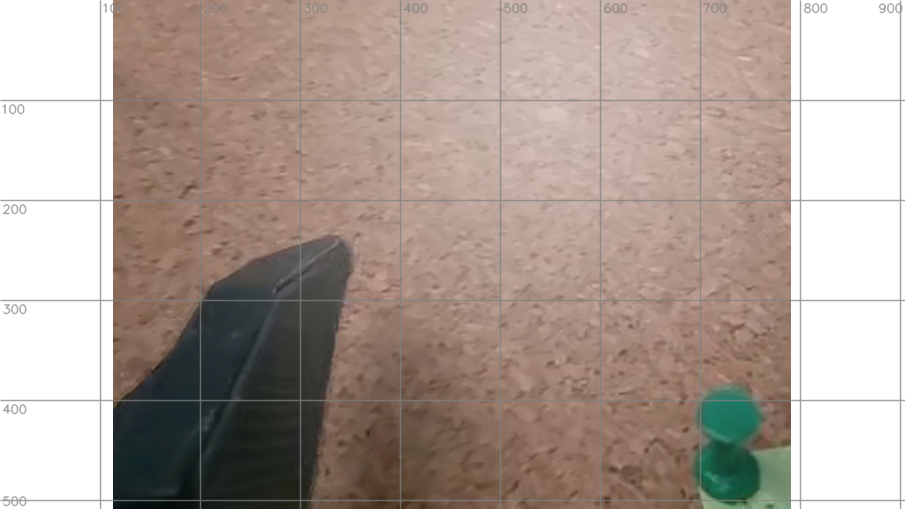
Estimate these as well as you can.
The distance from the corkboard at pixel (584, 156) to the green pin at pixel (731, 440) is 63 mm.
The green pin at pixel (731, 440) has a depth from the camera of 83 mm.
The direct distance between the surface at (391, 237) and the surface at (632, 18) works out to 73 mm.
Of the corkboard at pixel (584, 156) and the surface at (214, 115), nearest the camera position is the corkboard at pixel (584, 156).
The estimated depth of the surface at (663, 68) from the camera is 144 mm.
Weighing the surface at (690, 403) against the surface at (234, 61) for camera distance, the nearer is the surface at (690, 403).
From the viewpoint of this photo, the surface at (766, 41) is 144 mm away.
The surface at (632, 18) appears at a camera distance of 157 mm.
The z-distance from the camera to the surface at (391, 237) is 130 mm.
